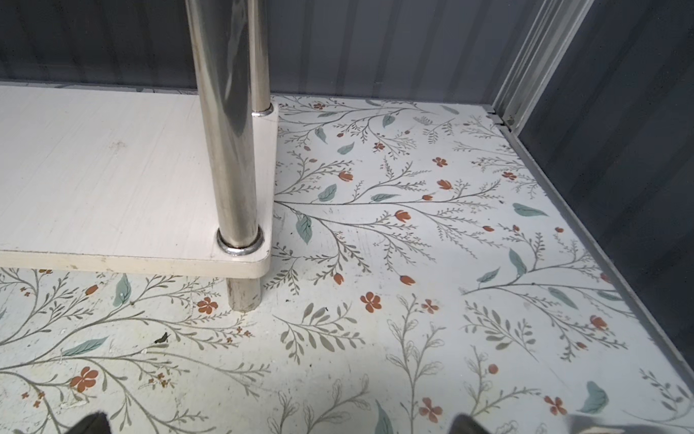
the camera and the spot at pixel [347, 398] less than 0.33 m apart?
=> yes
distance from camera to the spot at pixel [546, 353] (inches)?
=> about 10.9 in
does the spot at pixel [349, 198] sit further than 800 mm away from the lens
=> no
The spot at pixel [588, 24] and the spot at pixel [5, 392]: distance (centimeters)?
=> about 64.8 cm
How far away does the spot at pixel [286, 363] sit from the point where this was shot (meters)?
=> about 0.227 m
